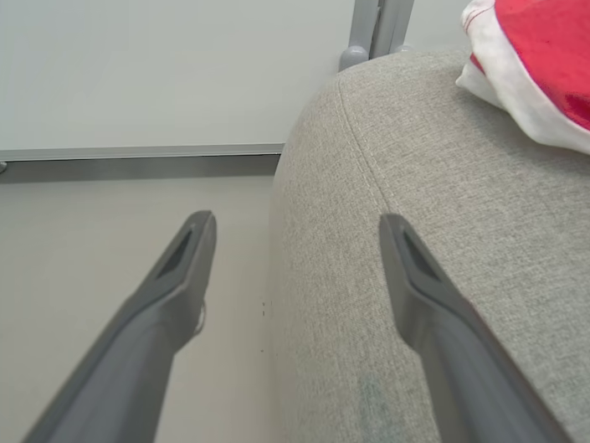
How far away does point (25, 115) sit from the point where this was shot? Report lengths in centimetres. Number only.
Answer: 55.2
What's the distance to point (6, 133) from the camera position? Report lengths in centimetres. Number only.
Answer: 56.7
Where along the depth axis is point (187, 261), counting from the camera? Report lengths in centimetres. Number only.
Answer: 9.0
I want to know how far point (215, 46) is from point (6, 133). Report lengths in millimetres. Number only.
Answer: 332
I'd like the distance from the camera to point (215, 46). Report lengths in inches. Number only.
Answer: 20.5
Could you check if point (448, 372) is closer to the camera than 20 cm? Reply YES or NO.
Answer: YES
